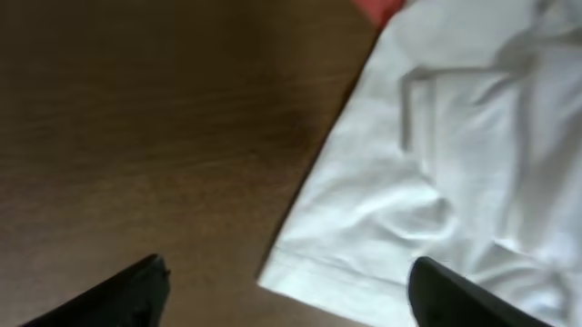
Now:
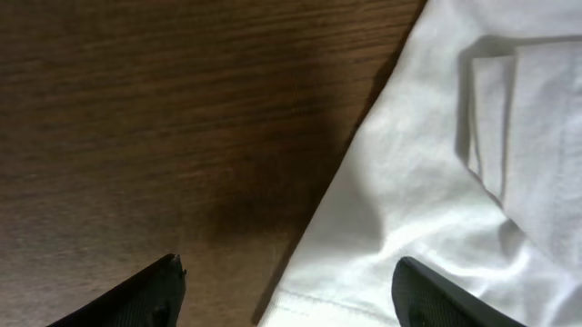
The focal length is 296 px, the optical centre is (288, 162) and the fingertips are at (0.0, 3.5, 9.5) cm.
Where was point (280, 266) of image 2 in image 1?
[277, 228]
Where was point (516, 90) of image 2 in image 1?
[435, 103]
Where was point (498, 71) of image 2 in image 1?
[424, 90]
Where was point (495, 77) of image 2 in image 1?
[422, 94]
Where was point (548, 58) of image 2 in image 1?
[455, 82]
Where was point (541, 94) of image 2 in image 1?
[452, 106]
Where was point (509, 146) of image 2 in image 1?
[435, 143]
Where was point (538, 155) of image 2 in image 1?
[454, 149]
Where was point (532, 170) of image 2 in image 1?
[449, 159]
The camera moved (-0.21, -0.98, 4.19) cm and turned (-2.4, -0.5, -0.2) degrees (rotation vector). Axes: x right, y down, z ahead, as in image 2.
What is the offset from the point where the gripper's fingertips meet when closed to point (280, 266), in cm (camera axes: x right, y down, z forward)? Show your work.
In image 1: (277, 228)
Lens distortion: small
Corrected for the turn = (277, 228) rotated by (2.4, 0.5, 0.2) degrees = (279, 215)
Parallax in y = 215 - 266 = -51 px
Pixels from centre = 215 - 162 = 53 px
Depth = (focal length · move down - pixels from centre · move ahead) / parallax = (296 · (-0.98) - 53 · 4.19) / (-51) = (-290.08 - 222.07) / (-51) = -512.15 / (-51) = 10.0 cm
Right of the camera = (x - centre x) · depth / focal length = (280 - 288) · 10.0 / 296 = -0.3 cm
Down from the camera = (y - centre y) · depth / focal length = (266 - 162) · 10.0 / 296 = 3.5 cm
Offset = (right, down, depth) - fingertips = (-0.3, 3.5, 10.0) - (0.0, 3.5, 9.5) = (-0.3, 0.0, 0.5) cm
Between the fingers? yes
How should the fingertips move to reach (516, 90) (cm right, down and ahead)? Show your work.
In image 1: (435, 103)
Lens distortion: small
Corrected for the turn = (435, 103) rotated by (2.4, 0.5, 0.2) degrees = (440, 90)
Parallax in x = 440 - 516 = -76 px
Pixels from centre = 440 - 288 = 152 px
Depth = (focal length · move right - pixels from centre · move ahead) / parallax = (296 · (-0.21) - 152 · 4.19) / (-76) = (-62.16 - 636.88) / (-76) = -699.04 / (-76) = 9.2 cm
Right of the camera = (x - centre x) · depth / focal length = (516 - 288) · 9.2 / 296 = 7.1 cm
Down from the camera = (y - centre y) · depth / focal length = (90 - 162) · 9.2 / 296 = -2.2 cm
Offset = (right, down, depth) - fingertips = (7.1, -2.2, 9.2) - (0.0, 3.5, 9.5) = (7.1, -5.7, -0.3) cm
Between the fingers? no
